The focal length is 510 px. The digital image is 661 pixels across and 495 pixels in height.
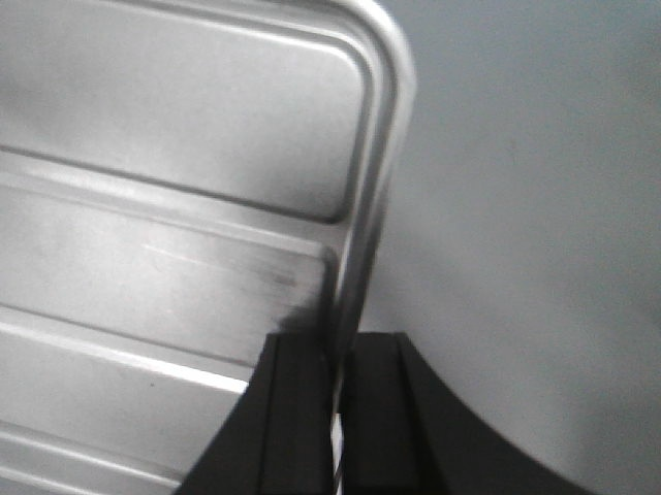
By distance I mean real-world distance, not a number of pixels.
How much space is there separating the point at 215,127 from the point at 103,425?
8.9 cm

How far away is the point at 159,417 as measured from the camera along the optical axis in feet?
0.441

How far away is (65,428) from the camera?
0.462 feet

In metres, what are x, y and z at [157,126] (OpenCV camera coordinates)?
(-0.036, -0.022, 0.107)

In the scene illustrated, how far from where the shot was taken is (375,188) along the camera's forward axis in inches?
4.06

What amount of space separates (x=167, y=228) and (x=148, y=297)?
0.065ft

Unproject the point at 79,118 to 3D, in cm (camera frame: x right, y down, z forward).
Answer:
(-5.3, -2.4, 10.9)

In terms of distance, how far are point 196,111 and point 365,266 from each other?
0.155 feet

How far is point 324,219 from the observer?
0.107 meters

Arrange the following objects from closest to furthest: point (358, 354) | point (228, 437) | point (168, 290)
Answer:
point (228, 437) < point (358, 354) < point (168, 290)

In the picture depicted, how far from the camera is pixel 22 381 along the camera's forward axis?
0.136m

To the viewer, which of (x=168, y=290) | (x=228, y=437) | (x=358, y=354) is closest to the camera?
(x=228, y=437)

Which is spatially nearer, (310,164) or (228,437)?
(228,437)

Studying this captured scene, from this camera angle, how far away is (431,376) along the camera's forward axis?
0.290 feet

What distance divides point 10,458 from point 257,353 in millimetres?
86

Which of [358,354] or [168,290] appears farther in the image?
[168,290]

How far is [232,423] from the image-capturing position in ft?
0.253

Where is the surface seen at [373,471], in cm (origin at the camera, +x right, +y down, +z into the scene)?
(0.6, 3.5, 7.4)

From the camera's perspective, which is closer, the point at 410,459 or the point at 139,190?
the point at 410,459

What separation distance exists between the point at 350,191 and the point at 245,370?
54 mm

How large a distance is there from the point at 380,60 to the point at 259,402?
0.065 meters

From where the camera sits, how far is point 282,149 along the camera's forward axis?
0.104 meters

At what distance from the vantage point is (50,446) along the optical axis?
0.471 ft
